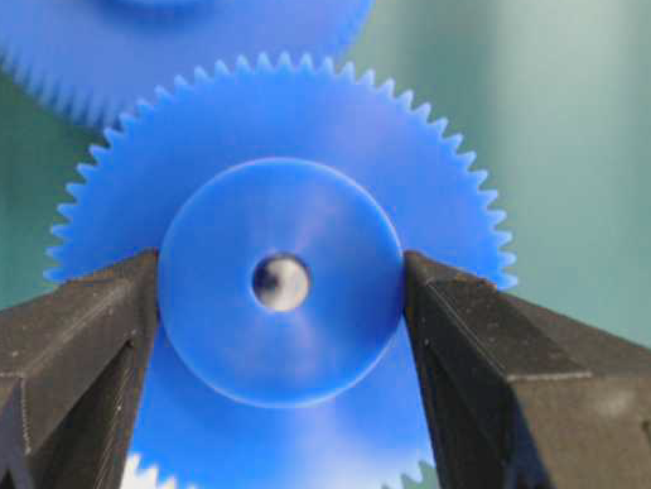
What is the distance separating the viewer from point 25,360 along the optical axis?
0.098 metres

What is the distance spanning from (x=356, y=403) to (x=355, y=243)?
0.122ft

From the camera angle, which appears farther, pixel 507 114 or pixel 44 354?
pixel 507 114

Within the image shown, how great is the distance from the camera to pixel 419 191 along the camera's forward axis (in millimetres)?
172

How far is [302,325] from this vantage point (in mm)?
158

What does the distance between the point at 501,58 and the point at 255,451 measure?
0.148 meters

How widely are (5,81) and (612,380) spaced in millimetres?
218

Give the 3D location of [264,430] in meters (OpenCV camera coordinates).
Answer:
(-0.013, 0.040, 0.172)

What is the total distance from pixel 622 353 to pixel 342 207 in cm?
6.7

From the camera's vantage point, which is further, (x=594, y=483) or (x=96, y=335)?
(x=96, y=335)

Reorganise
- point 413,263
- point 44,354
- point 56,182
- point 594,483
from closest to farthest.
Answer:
1. point 594,483
2. point 44,354
3. point 413,263
4. point 56,182

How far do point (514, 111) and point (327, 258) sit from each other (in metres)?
0.120

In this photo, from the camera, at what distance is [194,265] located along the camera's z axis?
0.156 meters

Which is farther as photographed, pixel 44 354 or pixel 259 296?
pixel 259 296

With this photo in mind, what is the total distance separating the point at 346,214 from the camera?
0.157 metres

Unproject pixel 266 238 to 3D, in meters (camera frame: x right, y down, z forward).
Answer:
(-0.011, -0.001, 0.157)

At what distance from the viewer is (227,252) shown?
6.16 inches

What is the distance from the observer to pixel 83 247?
16.9 centimetres

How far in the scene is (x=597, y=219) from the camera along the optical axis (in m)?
0.252

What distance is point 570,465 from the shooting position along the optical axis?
0.080 m

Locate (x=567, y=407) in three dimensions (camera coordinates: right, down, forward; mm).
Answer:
(27, 18, 91)

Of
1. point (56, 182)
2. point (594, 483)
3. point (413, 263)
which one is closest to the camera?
point (594, 483)

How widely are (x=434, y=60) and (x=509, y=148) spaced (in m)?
0.036
